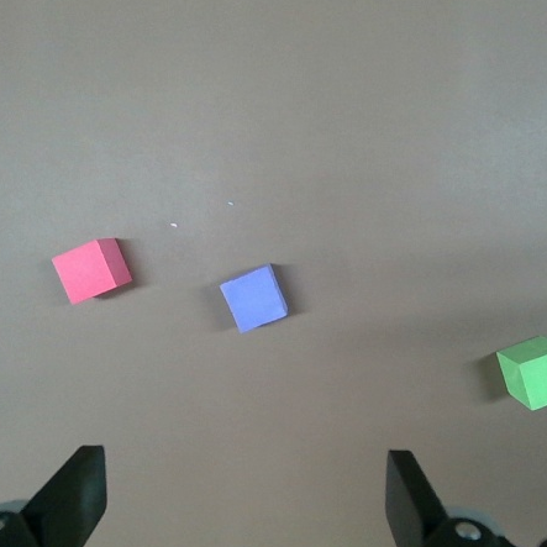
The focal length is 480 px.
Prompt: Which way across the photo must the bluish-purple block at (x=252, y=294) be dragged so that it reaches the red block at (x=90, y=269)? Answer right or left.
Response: left

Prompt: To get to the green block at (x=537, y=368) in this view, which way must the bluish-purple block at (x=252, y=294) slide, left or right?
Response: right

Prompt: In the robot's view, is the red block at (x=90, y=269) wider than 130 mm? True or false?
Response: False.

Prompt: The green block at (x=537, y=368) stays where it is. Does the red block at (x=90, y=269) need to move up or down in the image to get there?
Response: down

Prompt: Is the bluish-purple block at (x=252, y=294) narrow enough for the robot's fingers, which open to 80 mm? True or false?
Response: True.

